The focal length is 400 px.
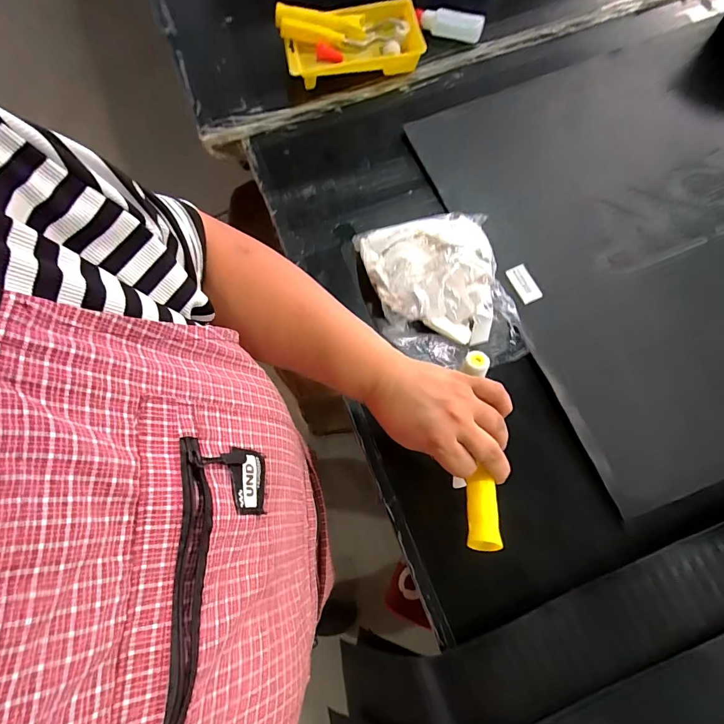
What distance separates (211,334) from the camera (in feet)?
0.81

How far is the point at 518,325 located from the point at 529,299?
9.1 centimetres

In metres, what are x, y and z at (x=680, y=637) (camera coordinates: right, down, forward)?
(0.311, 0.271, 0.399)

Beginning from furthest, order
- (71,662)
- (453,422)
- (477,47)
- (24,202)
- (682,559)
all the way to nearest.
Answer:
(477,47)
(682,559)
(453,422)
(24,202)
(71,662)

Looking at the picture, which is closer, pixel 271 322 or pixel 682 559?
pixel 271 322

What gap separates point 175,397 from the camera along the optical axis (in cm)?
20.7

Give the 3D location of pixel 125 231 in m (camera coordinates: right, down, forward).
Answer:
(-0.135, -0.073, 0.227)

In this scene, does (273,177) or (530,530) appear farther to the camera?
(273,177)

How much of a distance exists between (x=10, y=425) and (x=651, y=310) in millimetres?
635

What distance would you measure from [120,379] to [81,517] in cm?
6.3

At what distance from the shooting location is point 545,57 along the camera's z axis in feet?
2.11

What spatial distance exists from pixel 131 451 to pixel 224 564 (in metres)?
0.08

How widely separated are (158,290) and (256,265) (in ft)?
0.40

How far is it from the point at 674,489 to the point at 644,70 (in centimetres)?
61.2

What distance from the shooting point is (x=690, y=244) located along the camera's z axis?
0.55m

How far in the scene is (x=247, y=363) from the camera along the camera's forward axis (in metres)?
0.28

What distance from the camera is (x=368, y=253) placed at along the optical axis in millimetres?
514

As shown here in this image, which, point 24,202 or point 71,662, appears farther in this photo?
point 24,202

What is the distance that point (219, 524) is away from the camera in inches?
7.75

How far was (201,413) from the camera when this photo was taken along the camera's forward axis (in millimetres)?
218

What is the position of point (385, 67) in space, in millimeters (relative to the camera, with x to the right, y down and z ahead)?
(32, -422, 615)

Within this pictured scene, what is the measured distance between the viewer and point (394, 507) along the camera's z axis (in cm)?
44.3

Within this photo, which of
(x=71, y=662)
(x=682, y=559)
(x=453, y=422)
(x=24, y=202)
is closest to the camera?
(x=71, y=662)
